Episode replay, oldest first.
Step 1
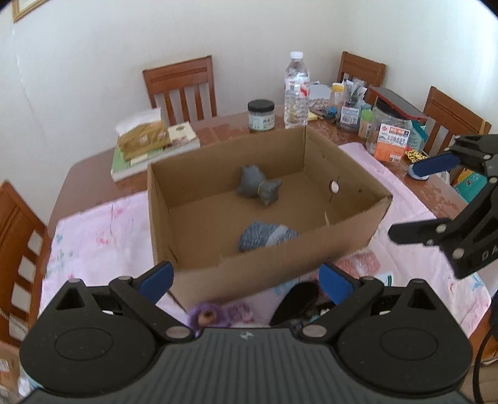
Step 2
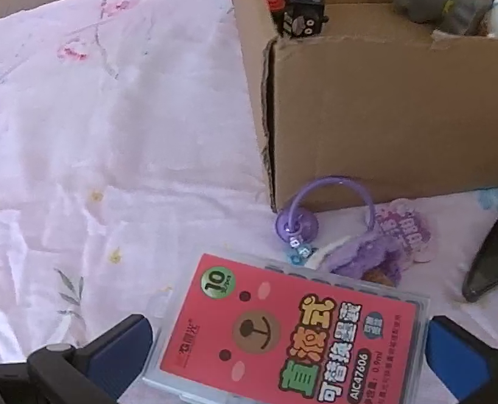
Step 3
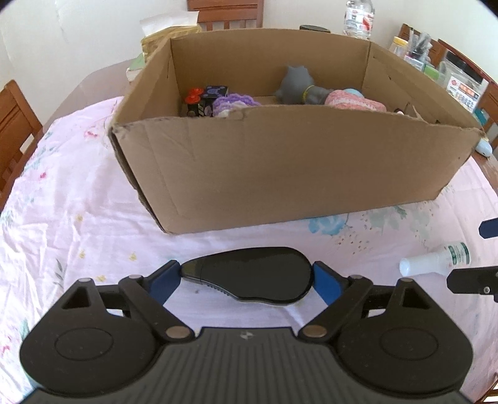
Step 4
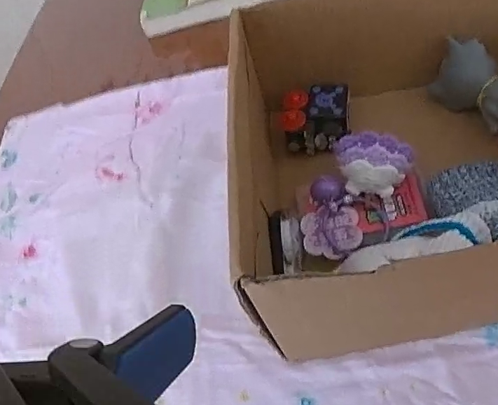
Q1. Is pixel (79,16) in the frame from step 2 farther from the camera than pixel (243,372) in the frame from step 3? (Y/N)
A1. Y

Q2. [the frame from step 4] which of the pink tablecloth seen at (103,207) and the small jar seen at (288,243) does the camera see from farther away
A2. the pink tablecloth

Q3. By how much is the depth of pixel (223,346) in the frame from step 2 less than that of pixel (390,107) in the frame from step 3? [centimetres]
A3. 11.2 cm

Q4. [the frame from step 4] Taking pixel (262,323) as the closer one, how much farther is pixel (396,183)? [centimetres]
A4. 7.4 cm

